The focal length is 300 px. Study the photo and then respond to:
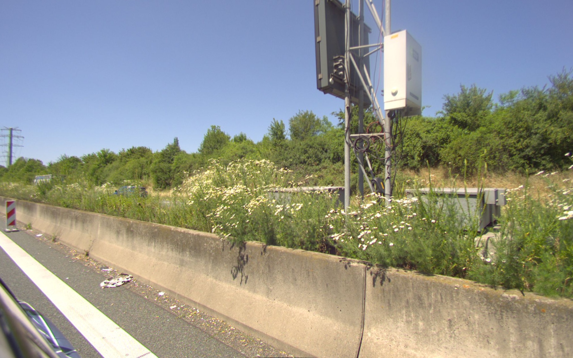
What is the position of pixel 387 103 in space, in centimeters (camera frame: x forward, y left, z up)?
(325, -115, 79)

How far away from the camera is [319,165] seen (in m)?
32.5

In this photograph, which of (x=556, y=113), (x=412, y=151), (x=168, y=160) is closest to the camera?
(x=556, y=113)

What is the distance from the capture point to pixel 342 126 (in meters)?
33.5

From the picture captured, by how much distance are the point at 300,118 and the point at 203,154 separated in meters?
19.4

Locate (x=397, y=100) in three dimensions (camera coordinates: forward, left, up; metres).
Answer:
(3.01, -1.17, 0.77)

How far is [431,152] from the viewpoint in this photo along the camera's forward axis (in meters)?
26.4

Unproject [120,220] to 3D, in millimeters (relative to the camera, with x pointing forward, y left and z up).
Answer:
(5419, 2942, -753)

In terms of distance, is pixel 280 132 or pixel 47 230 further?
pixel 280 132

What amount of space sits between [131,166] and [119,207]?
5975 centimetres

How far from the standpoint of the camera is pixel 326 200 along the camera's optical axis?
9.70ft

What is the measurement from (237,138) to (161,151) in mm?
14358

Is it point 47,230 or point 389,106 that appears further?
point 47,230

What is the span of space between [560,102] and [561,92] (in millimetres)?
1992

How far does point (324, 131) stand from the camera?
36428 mm

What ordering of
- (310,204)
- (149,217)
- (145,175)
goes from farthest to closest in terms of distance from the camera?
(145,175) > (149,217) > (310,204)

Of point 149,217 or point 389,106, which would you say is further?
point 149,217

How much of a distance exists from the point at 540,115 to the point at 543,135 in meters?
1.60

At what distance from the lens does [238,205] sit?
3662mm

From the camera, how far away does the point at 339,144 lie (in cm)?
3104

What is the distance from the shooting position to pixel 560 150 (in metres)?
19.8

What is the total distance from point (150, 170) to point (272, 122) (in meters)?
24.0

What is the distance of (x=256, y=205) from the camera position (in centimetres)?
360
